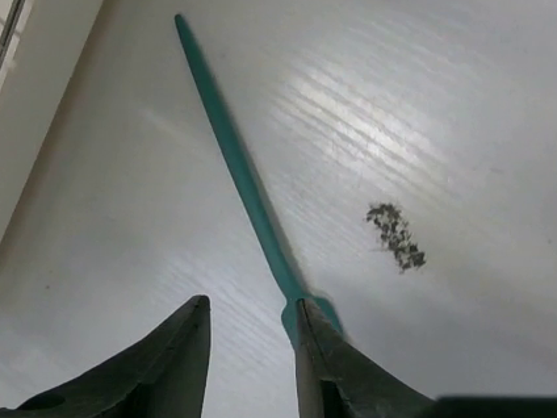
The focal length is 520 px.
[request] In the actual world, the spot at (287, 37) is how far from the spot at (251, 289), in metres? Answer in JSON.
[reply] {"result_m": 0.105}
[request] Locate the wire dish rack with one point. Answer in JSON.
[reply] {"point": null}
[request] Give the pixel coordinates of a teal utensil. Answer in JSON.
[reply] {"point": [233, 154]}
[request] So how far away from us is the spot at (553, 325) in this picture, in metres? Answer in JSON.
[reply] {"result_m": 0.182}
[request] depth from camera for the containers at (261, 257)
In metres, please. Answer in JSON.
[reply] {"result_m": null}
